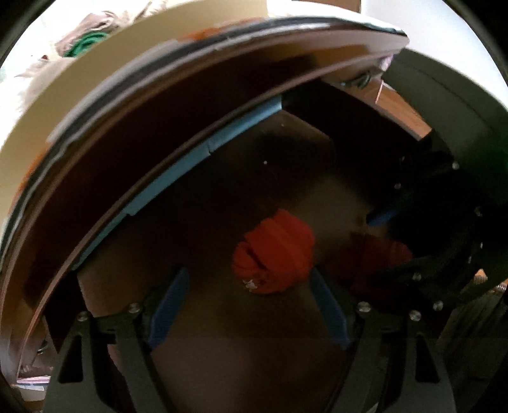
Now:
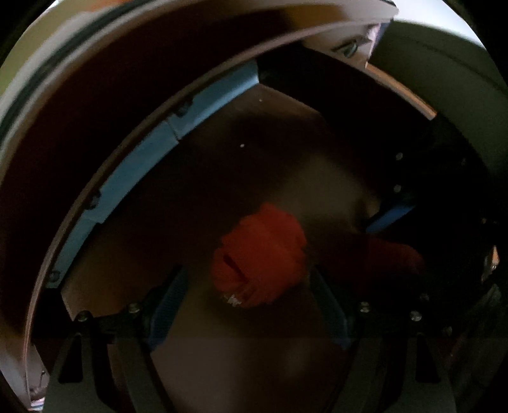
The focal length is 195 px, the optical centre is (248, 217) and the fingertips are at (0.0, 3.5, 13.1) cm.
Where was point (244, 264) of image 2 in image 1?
[265, 253]
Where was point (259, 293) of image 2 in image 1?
[274, 281]
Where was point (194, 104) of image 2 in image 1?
[227, 123]
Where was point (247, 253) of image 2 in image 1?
[267, 245]
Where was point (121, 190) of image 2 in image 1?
[155, 189]
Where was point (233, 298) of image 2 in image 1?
[251, 282]
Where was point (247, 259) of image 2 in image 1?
[267, 249]
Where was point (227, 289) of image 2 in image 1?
[247, 275]
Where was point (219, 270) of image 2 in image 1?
[241, 259]
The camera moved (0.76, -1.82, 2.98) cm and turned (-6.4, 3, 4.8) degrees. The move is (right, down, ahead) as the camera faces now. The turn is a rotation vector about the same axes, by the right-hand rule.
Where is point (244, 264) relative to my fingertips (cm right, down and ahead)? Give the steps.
Same point in image 1: (265, 253)
Lens distortion: small
Without the rotation = (265, 253) rotated by (6.4, -3, -4.8) degrees = (257, 230)
Shift in y = 230 - 264 = -34 px
Pixels from centre = 230 - 217 = 13 px
Depth = (focal length * move down - pixels from centre * move ahead) / shift = (195 * (-1.82) - 13 * 2.98) / (-34) = (-354.9 - 38.74) / (-34) = -393.64 / (-34) = 11.6 cm
Right of the camera = (x - centre x) * depth / focal length = (244 - 248) * 11.6 / 195 = -0.2 cm
Down from the camera = (y - centre y) * depth / focal length = (264 - 217) * 11.6 / 195 = 2.8 cm
Offset = (right, down, depth) - fingertips = (-0.2, 2.8, 11.6) - (0.0, 3.5, 13.1) = (-0.2, -0.7, -1.5) cm
Is that point where the fingertips would close? yes
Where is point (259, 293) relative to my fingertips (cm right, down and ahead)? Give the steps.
Same point in image 1: (274, 281)
Lens distortion: small
Without the rotation = (274, 281) rotated by (6.4, -3, -4.8) degrees = (267, 255)
Shift in y = 255 - 293 = -38 px
Pixels from centre = 255 - 217 = 38 px
Depth = (focal length * move down - pixels from centre * move ahead) / shift = (195 * (-1.82) - 38 * 2.98) / (-38) = (-354.9 - 113.24) / (-38) = -468.14 / (-38) = 12.3 cm
Right of the camera ≈ 0.8 cm
Down from the camera ≈ 5.1 cm
Offset = (right, down, depth) - fingertips = (0.8, 5.1, 12.3) - (0.0, 3.5, 13.1) = (0.8, 1.6, -0.8) cm
Is that point where the fingertips would close? maybe
